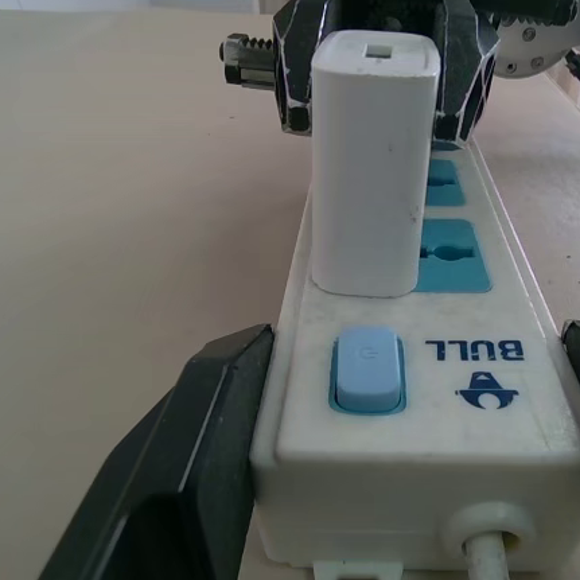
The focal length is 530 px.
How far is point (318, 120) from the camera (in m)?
0.094
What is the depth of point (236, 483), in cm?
7.6
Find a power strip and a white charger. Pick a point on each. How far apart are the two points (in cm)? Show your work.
Power strip: at (475, 382), depth ≈ 9.5 cm
White charger: at (368, 166), depth ≈ 9.8 cm
Offset in the image plane ≈ 4.4 cm
Depth offset = 9.8 − 9.5 = 0.3 cm
Distance = √(offset in the image plane² + depth offset²) = √(4.4² + 0.3²) = 4.4 cm
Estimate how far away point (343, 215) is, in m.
0.105
